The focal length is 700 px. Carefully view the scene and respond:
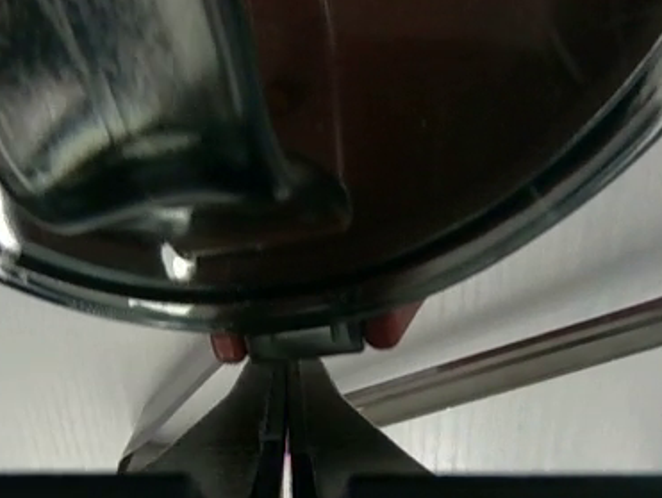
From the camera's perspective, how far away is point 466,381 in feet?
0.735

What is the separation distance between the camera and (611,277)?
0.211 m

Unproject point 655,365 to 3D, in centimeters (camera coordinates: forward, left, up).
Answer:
(22.2, -10.1, -3.6)

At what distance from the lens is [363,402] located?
23.3 centimetres

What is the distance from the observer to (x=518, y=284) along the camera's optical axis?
0.704ft

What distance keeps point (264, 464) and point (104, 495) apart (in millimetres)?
52

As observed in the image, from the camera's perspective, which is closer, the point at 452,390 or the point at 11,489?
the point at 11,489

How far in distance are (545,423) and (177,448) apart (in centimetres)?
17.8

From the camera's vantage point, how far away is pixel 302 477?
80 mm

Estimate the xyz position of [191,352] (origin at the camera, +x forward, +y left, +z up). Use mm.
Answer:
(239, 48, -36)

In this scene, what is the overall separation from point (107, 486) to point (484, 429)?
0.222 m

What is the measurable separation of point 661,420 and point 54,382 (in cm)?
21.1

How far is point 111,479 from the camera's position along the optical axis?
0.109 ft

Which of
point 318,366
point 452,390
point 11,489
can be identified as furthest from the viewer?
point 452,390

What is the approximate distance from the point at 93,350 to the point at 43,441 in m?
0.054

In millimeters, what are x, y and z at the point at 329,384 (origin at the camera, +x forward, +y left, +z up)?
(116, 0, -22)

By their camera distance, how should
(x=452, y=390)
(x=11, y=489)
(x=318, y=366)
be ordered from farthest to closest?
(x=452, y=390)
(x=318, y=366)
(x=11, y=489)

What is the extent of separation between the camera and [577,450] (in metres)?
0.240

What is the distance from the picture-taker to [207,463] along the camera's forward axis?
8.1 centimetres

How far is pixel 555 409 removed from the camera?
234 mm

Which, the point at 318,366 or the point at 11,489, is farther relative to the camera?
the point at 318,366
